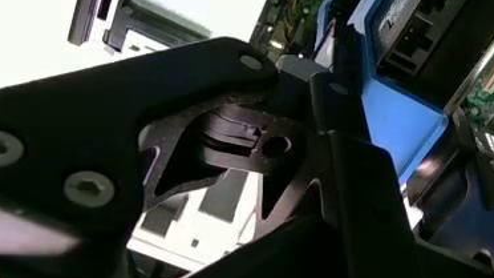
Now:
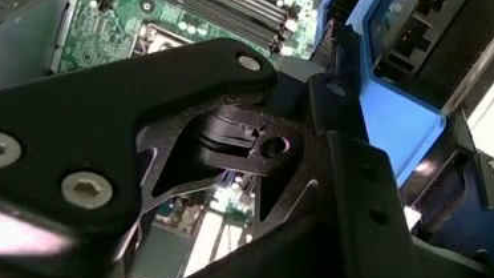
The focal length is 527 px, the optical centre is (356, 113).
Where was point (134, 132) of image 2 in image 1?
on the gripper
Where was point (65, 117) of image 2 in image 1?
on the gripper
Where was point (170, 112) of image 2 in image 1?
on the gripper
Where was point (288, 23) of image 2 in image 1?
out of view
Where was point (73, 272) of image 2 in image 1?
on the gripper
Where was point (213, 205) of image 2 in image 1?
hidden
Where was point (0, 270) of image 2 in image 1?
on the gripper
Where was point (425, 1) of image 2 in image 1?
moved
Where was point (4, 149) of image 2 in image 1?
on the gripper
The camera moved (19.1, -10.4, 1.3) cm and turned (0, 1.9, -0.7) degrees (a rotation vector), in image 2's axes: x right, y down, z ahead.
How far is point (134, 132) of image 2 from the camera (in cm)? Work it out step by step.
In image 1: it moves with the camera, so can't triangulate
Estimated depth: about 7.8 cm
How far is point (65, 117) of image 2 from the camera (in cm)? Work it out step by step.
In image 1: it moves with the camera, so can't triangulate
Estimated depth: about 7.4 cm
